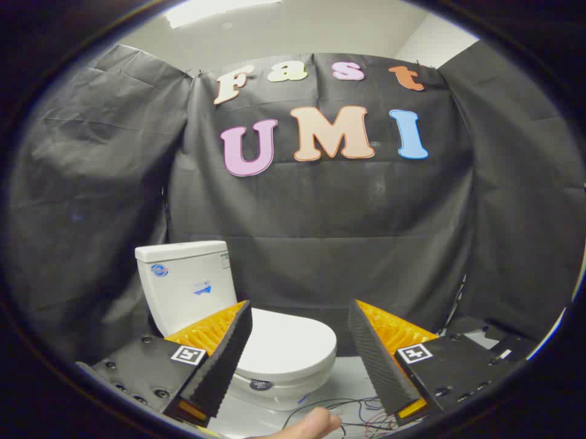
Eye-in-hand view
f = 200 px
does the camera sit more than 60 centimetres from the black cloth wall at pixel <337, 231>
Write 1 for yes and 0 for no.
1
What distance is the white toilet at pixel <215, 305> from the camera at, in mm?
634
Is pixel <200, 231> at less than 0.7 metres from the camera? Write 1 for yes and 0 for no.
0
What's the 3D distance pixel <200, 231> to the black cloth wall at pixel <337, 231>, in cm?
67.2
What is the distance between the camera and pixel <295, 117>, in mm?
849
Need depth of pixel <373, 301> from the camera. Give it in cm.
78.5
